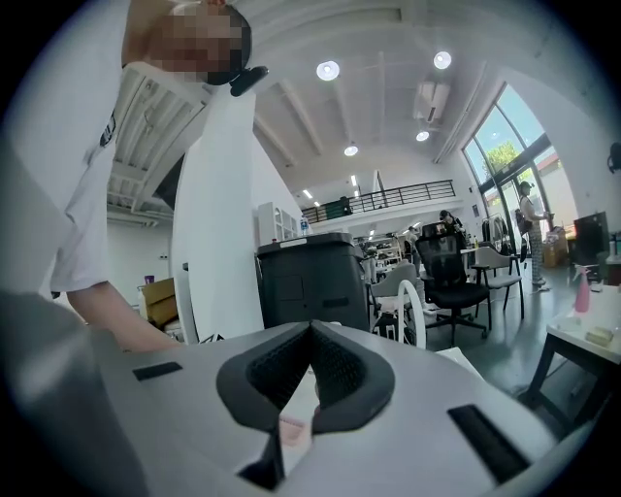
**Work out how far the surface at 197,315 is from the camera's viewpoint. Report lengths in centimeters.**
Estimated at 51.4 centimeters.

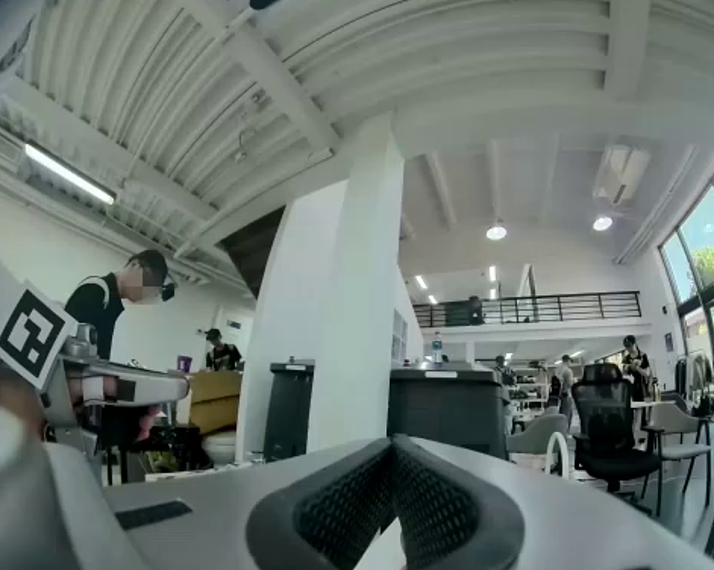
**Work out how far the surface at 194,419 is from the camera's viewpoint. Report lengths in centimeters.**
Estimated at 122.4 centimeters.

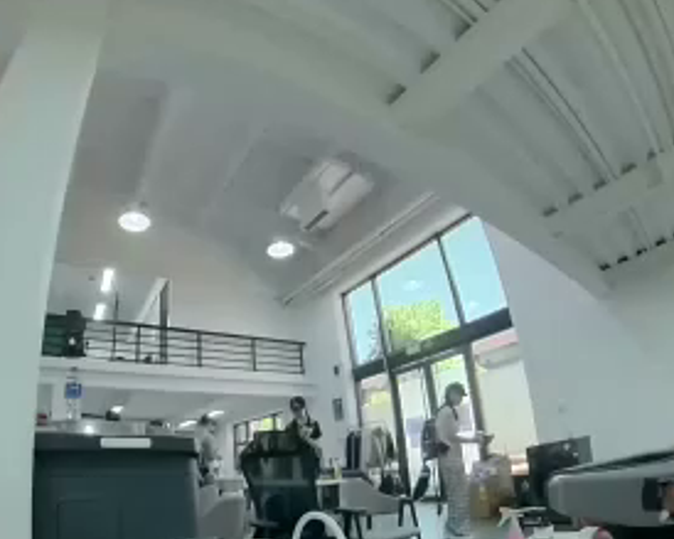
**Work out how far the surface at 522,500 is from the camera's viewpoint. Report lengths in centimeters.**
Estimated at 395.9 centimeters.

